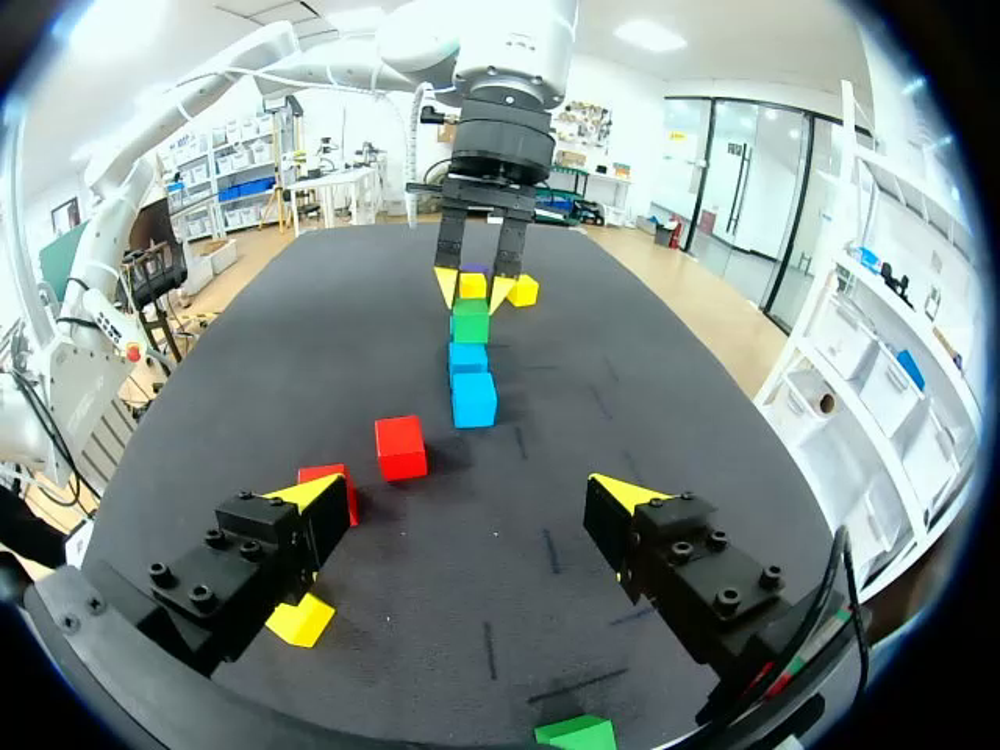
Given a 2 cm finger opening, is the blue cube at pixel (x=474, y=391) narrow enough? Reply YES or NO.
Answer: NO.
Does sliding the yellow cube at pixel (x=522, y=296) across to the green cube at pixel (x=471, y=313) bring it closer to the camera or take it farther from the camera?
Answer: Closer.
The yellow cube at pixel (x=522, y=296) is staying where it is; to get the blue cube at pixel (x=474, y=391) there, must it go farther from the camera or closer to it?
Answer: Farther.
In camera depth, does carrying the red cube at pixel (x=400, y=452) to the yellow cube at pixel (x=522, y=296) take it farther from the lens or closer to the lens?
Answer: Farther.
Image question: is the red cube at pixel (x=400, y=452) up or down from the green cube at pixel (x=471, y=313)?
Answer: Down.
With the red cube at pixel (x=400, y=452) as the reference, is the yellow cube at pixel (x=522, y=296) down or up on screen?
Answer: Up.
